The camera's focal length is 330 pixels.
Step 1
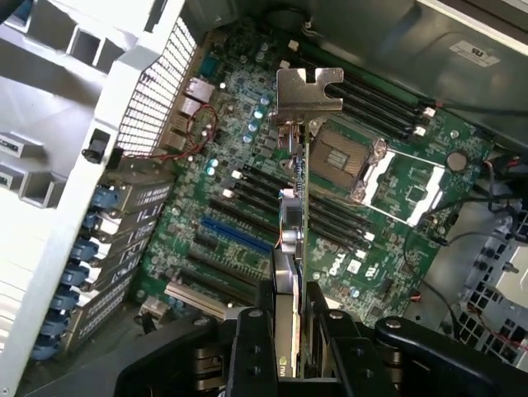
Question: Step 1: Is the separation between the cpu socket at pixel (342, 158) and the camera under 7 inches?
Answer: No.

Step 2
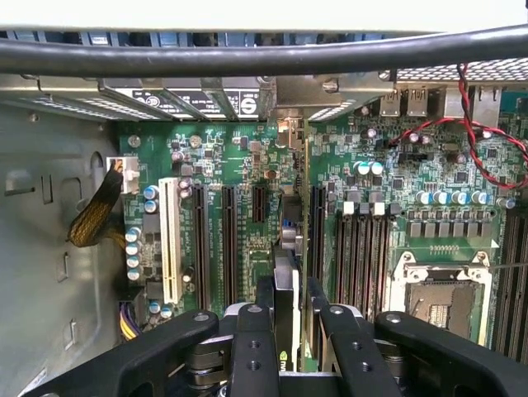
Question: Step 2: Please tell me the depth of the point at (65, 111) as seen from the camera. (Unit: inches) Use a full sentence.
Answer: The point at (65, 111) appears at a camera distance of 6 inches.

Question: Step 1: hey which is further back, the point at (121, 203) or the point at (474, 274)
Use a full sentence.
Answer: Of the point at (121, 203) and the point at (474, 274), the one sitting further away is the point at (474, 274).

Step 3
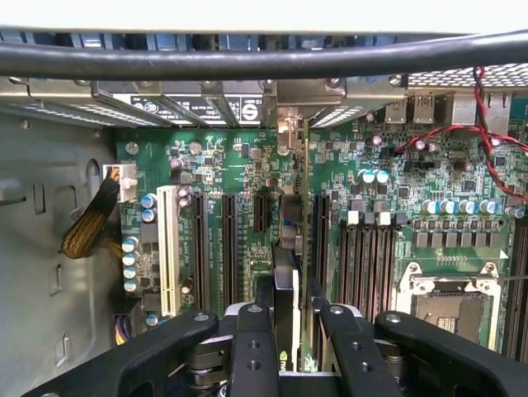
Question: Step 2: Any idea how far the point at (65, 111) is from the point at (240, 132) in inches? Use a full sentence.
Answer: The distance from the point at (65, 111) to the point at (240, 132) is 4 inches.

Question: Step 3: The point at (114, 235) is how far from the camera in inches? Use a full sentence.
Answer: The point at (114, 235) lies at roughly 9 inches from the camera.

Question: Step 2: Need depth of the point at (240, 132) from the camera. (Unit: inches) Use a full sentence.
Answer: From the lens, the point at (240, 132) is about 9 inches away.

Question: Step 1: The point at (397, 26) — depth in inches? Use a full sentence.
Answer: In camera coordinates, the point at (397, 26) has a depth of 9 inches.

